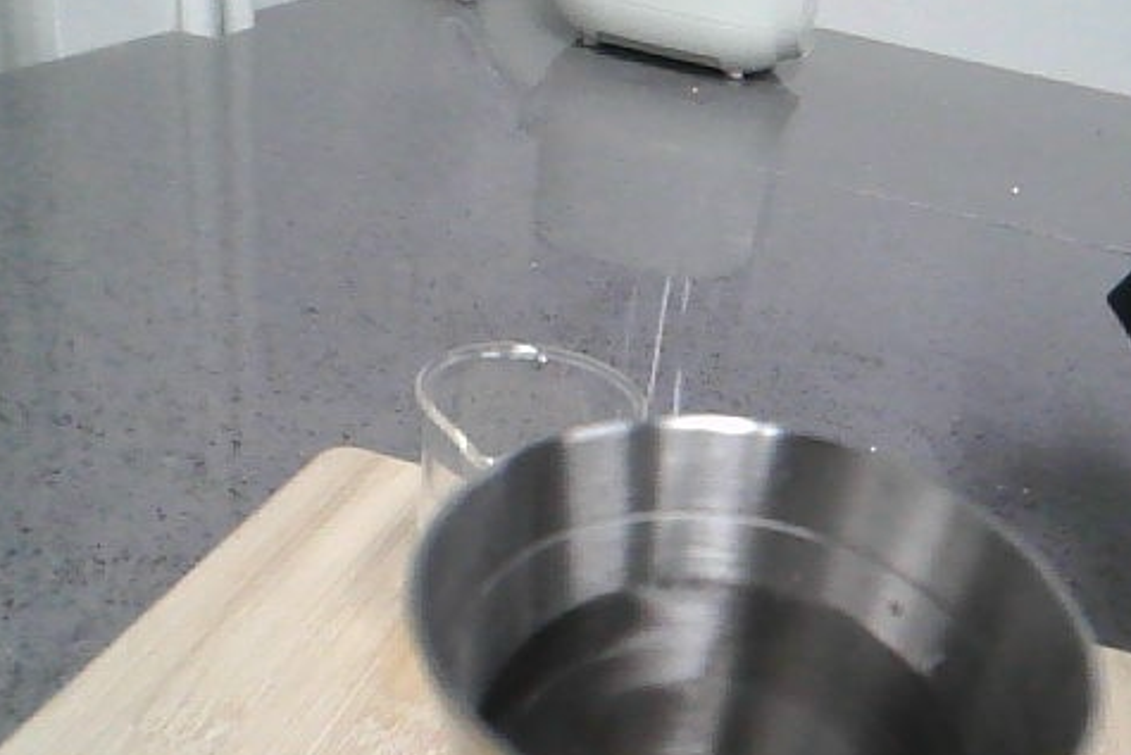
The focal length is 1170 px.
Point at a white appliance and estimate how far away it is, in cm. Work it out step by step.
Location: (729, 20)
Opposite edges: (575, 23), (810, 23)
Apparent span = 810 - 575 = 235 px
True span ≈ 18.6 cm
Distance = focal length × true span / apparent span = 1170 × 18.6 / 235 = 92.6 cm
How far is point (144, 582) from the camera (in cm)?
29.7
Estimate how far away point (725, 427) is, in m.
0.10
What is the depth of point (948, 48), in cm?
121.6
